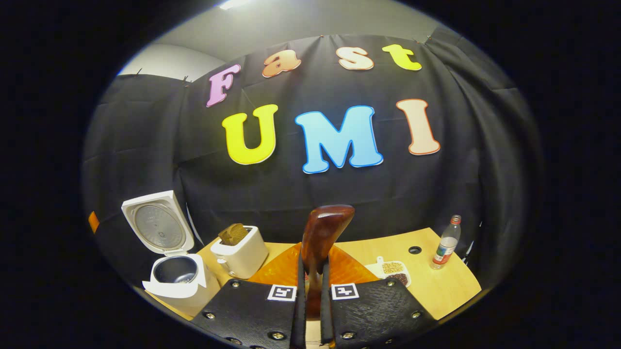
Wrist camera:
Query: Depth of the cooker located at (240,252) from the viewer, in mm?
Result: Approximately 395 millimeters.
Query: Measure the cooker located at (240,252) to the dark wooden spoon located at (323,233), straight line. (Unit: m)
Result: Approximately 0.446 meters.
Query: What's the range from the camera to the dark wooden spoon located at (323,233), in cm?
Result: Approximately 8.6 centimeters.
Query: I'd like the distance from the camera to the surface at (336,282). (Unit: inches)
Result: Approximately 2.9 inches.
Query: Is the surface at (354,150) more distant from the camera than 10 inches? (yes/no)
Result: Yes.
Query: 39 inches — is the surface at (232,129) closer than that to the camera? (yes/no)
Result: Yes.
